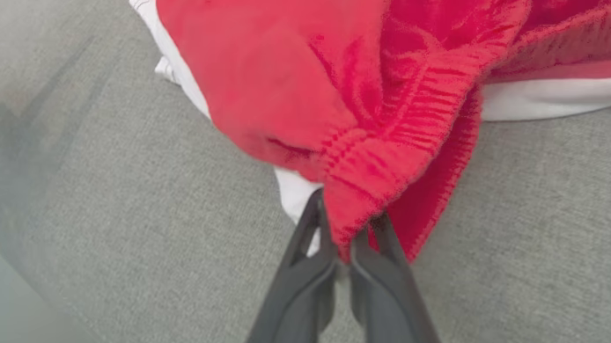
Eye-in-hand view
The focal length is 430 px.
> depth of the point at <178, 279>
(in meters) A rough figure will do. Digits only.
0.20
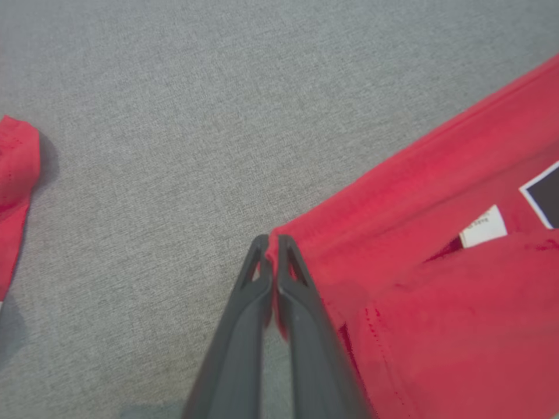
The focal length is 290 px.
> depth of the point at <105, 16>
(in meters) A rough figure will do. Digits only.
0.20
